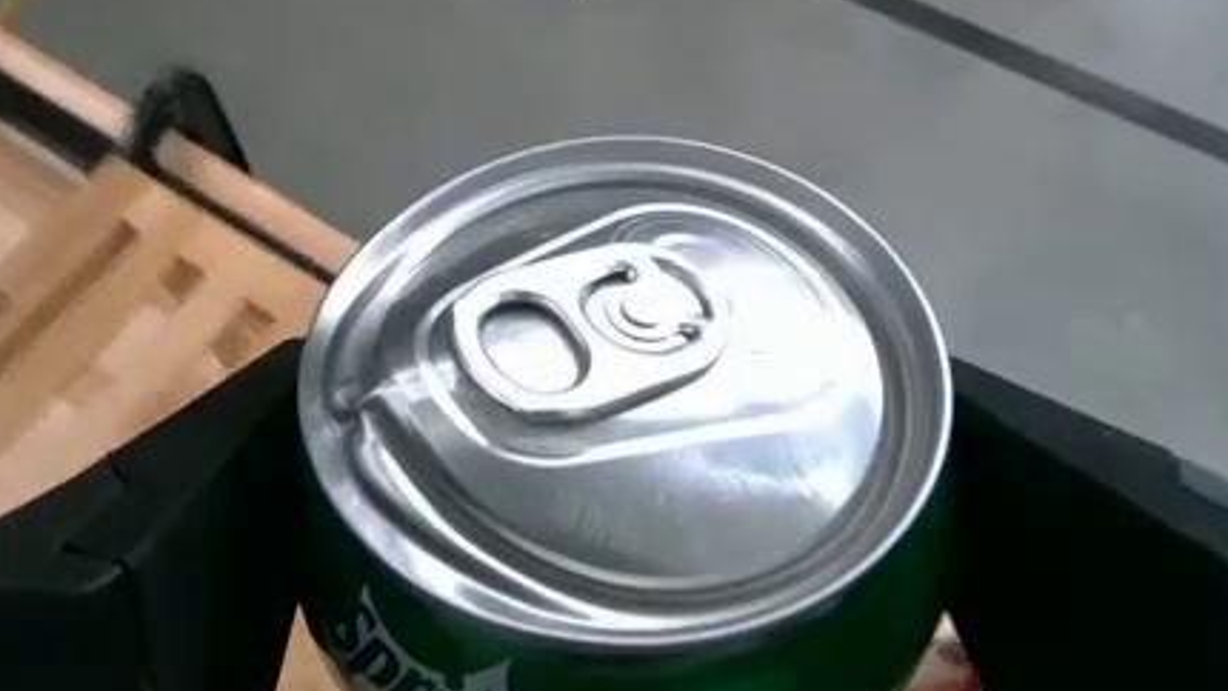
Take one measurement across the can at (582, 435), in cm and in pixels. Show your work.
True size: about 5.4 cm
Opposite edges: (304, 435), (946, 435)
Size in the image = 946 - 304 = 642 px
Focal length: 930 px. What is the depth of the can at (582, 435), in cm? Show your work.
Distance = focal length * true size / size in the image = 930 * 5.4 / 642 = 7.8 cm
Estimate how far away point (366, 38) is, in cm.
167.4
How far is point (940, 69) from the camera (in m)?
1.640
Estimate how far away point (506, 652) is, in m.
0.068
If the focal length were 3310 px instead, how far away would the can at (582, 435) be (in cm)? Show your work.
Distance = focal length * true size / size in the image = 3310 * 5.4 / 642 = 27.8 cm
